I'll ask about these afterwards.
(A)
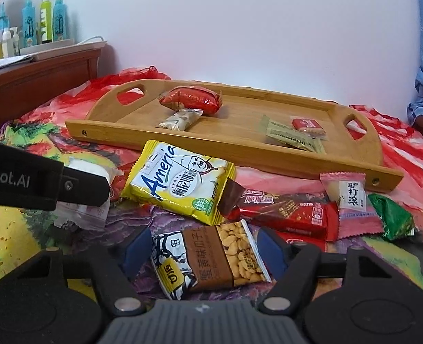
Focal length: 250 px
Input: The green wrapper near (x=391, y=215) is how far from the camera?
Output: 17.0 cm
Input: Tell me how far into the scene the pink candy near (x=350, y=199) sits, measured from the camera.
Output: 18.2 cm
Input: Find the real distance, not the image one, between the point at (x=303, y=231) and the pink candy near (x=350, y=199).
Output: 5.0 cm
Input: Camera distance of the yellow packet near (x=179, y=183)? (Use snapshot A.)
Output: 20.2 cm
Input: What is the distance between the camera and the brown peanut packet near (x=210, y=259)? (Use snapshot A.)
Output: 14.3 cm
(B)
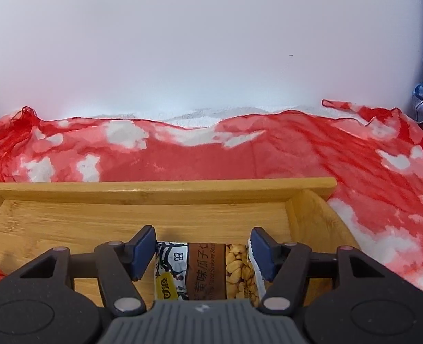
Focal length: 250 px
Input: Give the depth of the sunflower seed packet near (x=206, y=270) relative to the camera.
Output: 12.9 cm
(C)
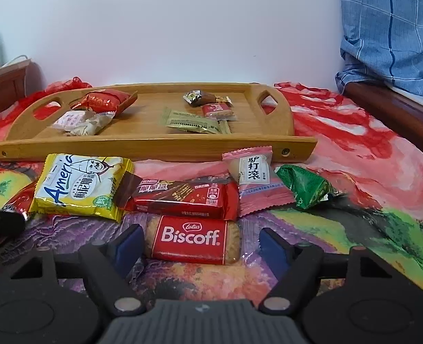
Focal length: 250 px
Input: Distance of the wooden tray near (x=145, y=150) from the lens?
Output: 23.4 cm
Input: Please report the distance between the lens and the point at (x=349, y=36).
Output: 52.9 cm
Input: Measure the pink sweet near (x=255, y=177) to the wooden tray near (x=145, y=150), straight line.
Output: 10.7 cm
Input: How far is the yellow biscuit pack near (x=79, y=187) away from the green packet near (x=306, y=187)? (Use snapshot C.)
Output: 18.1 cm
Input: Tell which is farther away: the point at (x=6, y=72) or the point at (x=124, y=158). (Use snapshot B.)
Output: the point at (x=6, y=72)
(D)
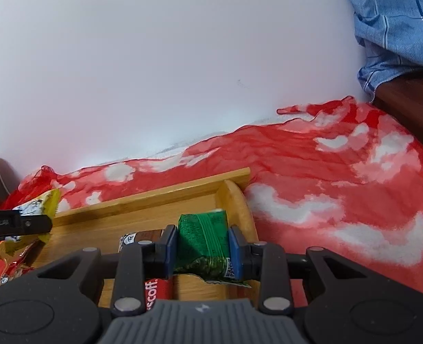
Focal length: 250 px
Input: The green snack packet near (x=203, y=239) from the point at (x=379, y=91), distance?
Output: 41.9 cm
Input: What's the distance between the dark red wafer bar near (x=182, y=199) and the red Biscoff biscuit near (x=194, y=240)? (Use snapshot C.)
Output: 3.2 cm
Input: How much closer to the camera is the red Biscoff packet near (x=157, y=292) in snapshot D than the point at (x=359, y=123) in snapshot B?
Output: 15.1 cm
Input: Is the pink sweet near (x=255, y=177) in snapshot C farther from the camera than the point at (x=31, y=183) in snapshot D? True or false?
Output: false
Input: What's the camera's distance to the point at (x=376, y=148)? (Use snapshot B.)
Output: 28.0 cm
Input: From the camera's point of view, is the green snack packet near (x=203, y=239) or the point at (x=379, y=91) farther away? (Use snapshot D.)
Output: the point at (x=379, y=91)
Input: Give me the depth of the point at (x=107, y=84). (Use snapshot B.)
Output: 40.9 cm
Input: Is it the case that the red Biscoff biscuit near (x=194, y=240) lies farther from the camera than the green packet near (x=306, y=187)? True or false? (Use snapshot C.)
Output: false
